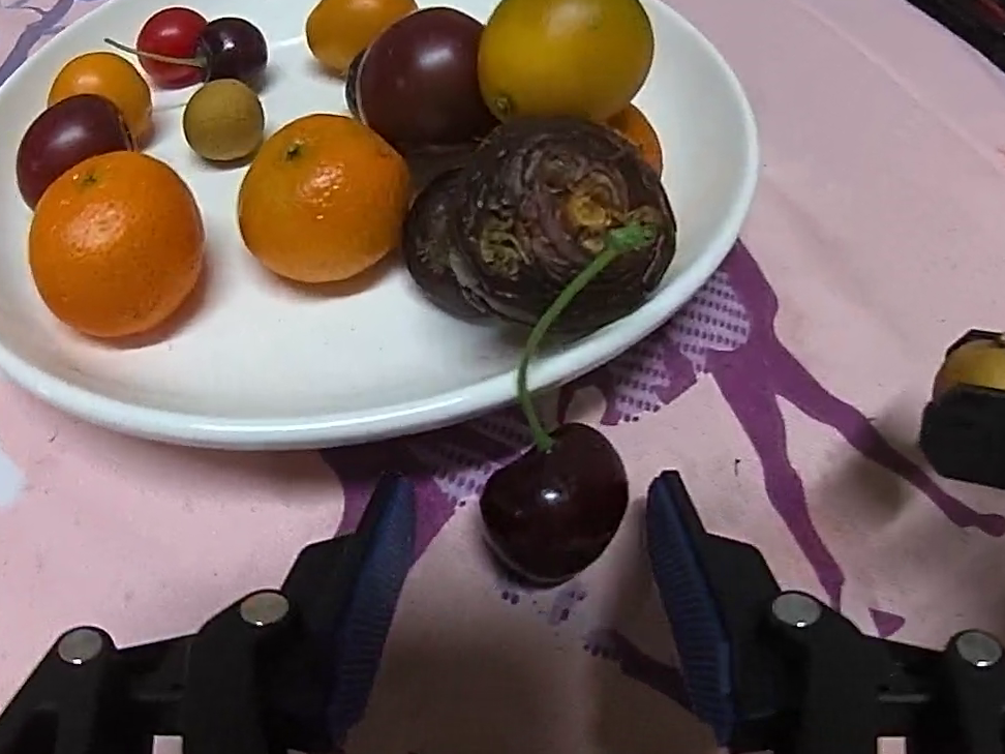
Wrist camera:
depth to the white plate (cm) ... 13.7
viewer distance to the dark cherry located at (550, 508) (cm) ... 10.8
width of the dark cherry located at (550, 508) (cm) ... 2.9
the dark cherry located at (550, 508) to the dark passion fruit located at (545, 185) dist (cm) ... 5.7
